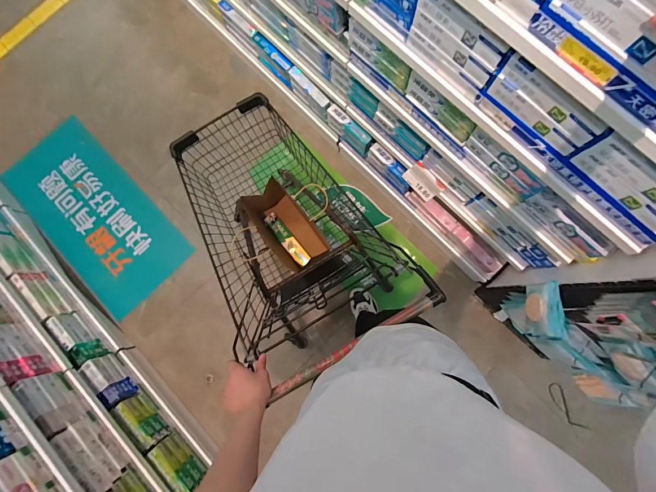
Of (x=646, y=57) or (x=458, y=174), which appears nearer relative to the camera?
(x=646, y=57)

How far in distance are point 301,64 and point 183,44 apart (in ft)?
3.054

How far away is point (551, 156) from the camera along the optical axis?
0.736 m

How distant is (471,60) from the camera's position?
719 millimetres

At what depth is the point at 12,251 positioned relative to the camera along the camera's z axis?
58.07 inches

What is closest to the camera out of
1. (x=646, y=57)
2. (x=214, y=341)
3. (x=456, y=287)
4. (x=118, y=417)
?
(x=646, y=57)

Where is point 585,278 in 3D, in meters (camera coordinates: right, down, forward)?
(0.710, 0.090, 0.920)

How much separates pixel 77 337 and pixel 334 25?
1523 millimetres

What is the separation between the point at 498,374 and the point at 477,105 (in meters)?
1.201

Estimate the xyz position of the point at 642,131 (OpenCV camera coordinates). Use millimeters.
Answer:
(507, -185, 536)

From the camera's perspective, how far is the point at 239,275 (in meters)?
1.005

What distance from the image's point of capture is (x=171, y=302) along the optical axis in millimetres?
1569

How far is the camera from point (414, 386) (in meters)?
0.412

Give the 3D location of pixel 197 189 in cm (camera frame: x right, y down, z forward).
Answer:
(-39.7, -17.2, 101.1)

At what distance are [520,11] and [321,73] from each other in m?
0.855

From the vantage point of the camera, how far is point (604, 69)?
52.6 centimetres

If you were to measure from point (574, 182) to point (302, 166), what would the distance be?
75.6 cm

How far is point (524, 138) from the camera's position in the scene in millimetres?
749

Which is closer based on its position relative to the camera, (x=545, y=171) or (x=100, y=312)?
(x=545, y=171)

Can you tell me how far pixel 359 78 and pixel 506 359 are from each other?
53.20 inches

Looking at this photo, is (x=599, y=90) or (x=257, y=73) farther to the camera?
(x=257, y=73)

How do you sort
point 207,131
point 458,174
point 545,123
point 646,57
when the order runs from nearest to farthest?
1. point 646,57
2. point 545,123
3. point 207,131
4. point 458,174

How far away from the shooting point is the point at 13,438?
0.929m
